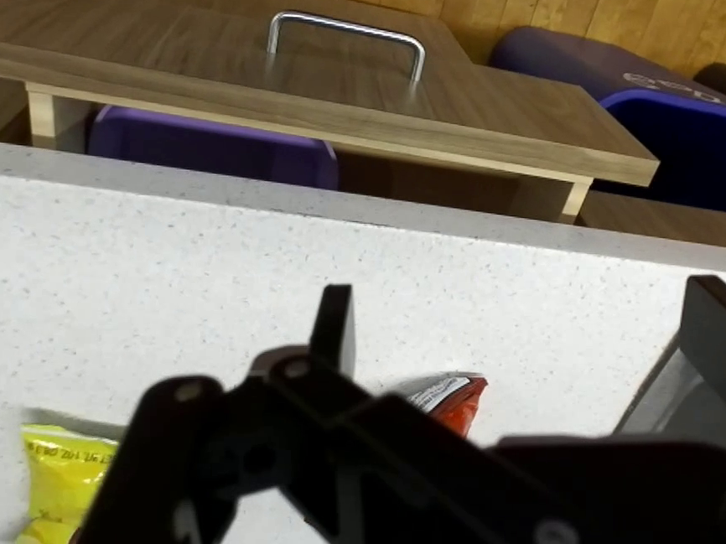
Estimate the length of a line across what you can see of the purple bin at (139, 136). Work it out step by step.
True span ≈ 17.5 cm
Opposite edges: (92, 129), (336, 165)
Apparent span = √((336 − 92)² + (165 − 129)²) = 247 px
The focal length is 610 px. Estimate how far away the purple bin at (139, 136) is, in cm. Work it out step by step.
Distance from the camera = focal length × true span ÷ apparent span = 610 × 17.5 ÷ 247 = 43.2 cm
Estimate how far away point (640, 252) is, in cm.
41.7
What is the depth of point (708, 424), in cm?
47.9
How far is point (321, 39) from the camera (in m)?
0.460
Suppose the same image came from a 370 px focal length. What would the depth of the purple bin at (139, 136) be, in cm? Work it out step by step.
Distance from the camera = focal length × true span ÷ apparent span = 370 × 17.5 ÷ 247 = 26.2 cm
